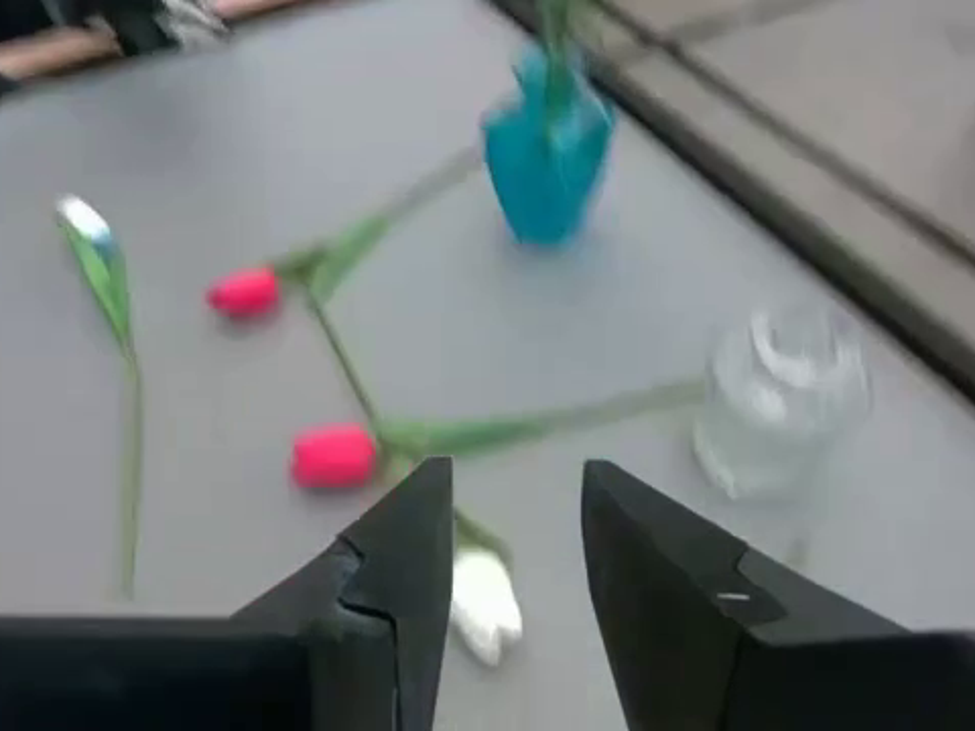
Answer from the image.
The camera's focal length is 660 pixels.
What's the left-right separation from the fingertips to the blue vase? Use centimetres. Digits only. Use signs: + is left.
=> -4.2
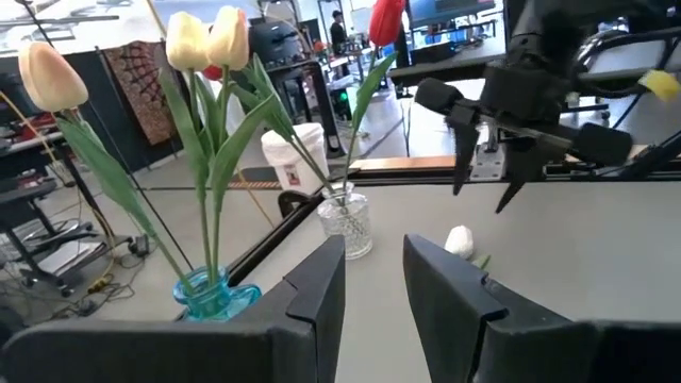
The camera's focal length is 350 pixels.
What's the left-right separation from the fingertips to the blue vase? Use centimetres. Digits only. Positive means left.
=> +11.4
